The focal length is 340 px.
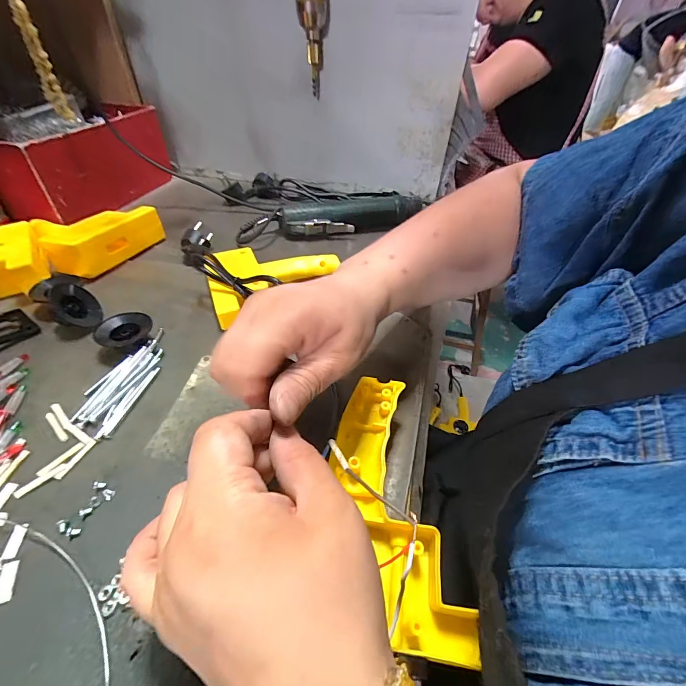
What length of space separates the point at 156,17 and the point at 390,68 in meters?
0.374

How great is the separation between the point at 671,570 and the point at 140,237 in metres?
0.557

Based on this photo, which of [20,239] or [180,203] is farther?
[180,203]

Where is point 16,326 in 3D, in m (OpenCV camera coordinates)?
(-0.324, -0.016, 0.335)

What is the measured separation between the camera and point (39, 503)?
218 mm

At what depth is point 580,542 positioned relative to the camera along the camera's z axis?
142 mm

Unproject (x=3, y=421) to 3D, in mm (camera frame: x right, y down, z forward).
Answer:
(-260, 60, 256)

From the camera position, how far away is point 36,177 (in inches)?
17.55

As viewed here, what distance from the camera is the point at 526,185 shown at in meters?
0.299

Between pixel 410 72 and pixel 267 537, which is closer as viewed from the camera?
pixel 267 537

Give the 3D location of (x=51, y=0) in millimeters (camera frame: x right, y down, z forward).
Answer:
(-400, -466, 475)

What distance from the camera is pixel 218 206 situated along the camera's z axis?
23.20 inches

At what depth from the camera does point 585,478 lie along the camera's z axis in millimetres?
151

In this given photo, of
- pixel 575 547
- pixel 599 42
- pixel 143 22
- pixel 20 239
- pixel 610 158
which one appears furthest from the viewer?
pixel 599 42

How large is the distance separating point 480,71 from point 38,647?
1121mm

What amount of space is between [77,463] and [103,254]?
10.67 inches

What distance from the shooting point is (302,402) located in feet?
0.577

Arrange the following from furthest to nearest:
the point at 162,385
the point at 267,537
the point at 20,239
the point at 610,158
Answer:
1. the point at 20,239
2. the point at 162,385
3. the point at 610,158
4. the point at 267,537

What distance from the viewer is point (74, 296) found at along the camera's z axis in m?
0.344

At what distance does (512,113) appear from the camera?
944 mm

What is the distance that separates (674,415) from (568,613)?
3.63 inches

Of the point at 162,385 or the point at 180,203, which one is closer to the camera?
the point at 162,385

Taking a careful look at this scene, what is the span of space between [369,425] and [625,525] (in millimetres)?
142
